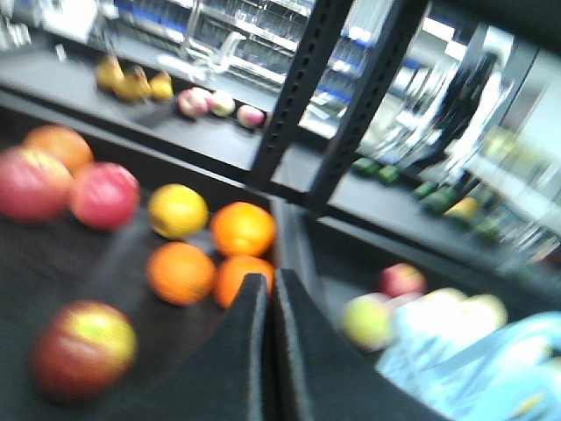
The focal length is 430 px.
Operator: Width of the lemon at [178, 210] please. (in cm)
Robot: 8.7 centimetres
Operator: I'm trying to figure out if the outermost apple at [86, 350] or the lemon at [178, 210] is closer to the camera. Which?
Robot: The outermost apple
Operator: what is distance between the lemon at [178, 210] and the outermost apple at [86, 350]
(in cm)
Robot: 31.9 centimetres
